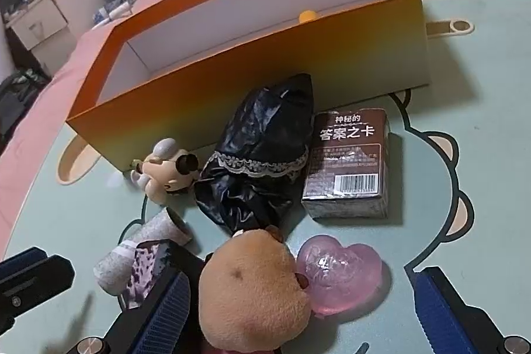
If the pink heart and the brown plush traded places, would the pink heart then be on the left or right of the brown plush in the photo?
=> left
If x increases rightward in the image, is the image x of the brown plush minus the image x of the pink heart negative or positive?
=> negative
